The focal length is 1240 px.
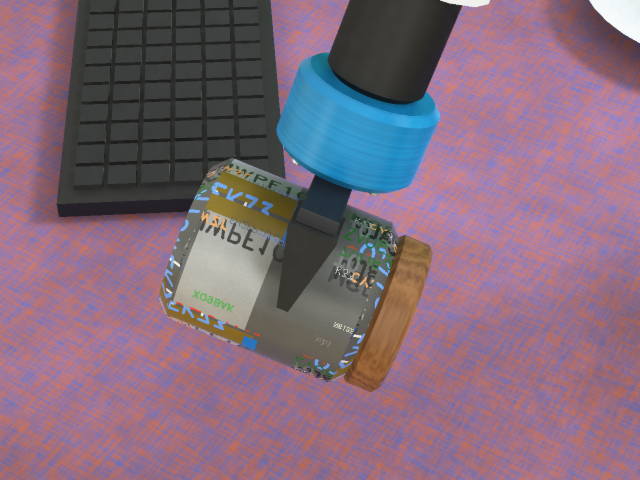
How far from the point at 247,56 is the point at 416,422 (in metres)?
0.291

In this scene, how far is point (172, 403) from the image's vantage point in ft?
2.023

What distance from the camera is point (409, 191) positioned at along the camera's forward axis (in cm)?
72.9

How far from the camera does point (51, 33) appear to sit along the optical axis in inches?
32.92

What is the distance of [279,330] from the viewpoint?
19.51 inches

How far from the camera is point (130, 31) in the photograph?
81.0 centimetres

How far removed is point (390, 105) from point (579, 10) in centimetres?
43.6

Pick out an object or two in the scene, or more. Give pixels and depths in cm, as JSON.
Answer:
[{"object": "jar", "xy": [246, 270], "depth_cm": 48.9}]

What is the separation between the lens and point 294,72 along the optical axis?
0.809m

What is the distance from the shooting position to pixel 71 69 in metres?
0.788

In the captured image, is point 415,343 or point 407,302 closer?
point 407,302

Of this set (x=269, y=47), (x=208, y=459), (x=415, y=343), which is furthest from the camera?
(x=269, y=47)

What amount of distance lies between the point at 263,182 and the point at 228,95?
26.8cm

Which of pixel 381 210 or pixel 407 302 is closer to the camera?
pixel 407 302

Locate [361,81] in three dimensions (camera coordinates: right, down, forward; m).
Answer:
(0.015, -0.059, 0.464)

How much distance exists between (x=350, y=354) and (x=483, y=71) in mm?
363

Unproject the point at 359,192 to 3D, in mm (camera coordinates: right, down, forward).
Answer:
(23, -28, 728)

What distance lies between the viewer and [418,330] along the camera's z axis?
0.653 meters
